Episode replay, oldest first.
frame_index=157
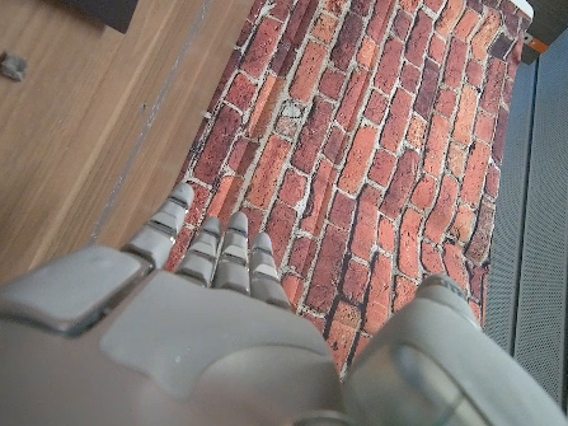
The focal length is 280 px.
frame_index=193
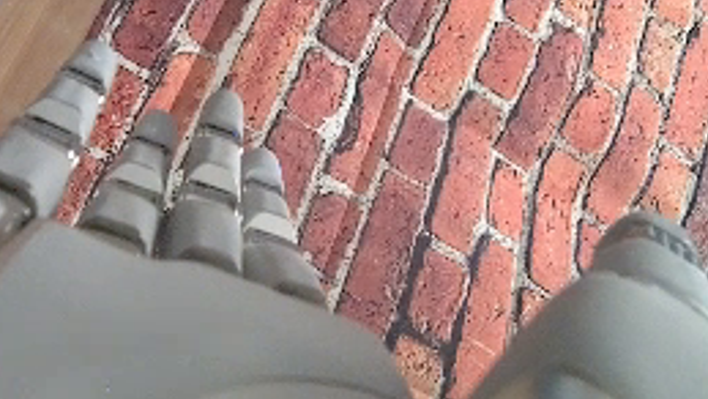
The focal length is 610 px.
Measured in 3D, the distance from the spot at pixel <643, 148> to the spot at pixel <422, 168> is 0.328 m.
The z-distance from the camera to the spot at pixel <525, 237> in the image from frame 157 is 1.537 m.
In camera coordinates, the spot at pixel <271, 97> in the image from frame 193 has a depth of 0.674 m.
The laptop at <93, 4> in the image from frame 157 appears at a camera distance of 0.165 m.
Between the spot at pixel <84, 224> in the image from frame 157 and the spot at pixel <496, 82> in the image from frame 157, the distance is 1.180 m.
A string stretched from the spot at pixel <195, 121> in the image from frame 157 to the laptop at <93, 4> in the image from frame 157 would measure 0.429 m.
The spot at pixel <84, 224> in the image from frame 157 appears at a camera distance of 0.271 m.
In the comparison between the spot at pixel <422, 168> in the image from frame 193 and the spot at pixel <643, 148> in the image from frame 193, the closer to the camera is the spot at pixel <422, 168> in the image from frame 193.
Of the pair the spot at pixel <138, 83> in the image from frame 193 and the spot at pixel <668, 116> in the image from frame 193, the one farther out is the spot at pixel <668, 116> in the image from frame 193.
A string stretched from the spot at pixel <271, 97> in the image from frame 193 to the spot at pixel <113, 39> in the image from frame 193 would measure 0.184 m.
